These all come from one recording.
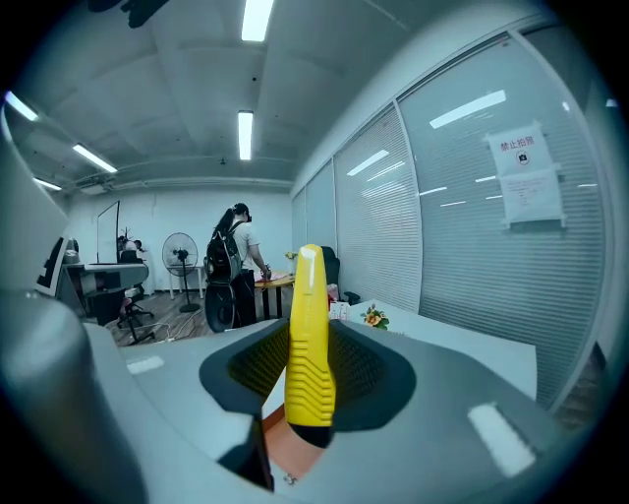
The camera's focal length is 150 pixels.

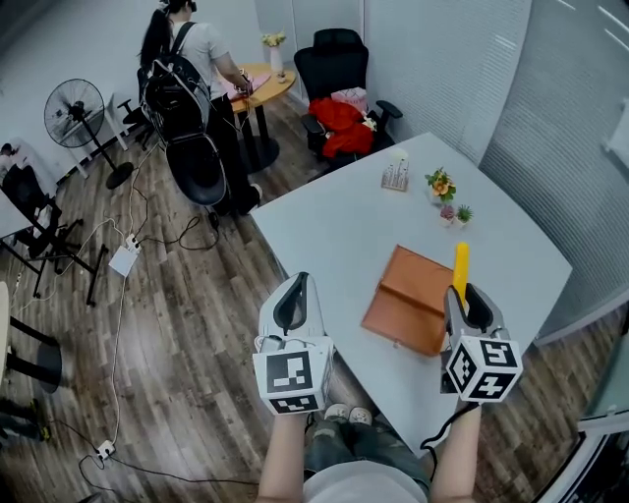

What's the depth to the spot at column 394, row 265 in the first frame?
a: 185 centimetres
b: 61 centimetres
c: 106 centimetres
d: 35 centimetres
c
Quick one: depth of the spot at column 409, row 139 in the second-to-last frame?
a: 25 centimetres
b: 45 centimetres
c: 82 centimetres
c
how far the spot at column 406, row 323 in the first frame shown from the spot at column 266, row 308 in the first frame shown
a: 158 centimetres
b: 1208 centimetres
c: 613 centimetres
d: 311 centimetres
a
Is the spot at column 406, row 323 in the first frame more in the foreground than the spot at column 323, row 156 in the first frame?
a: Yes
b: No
a
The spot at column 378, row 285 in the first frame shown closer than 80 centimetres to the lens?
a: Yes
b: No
b
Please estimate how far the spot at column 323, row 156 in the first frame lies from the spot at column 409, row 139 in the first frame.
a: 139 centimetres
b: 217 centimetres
a
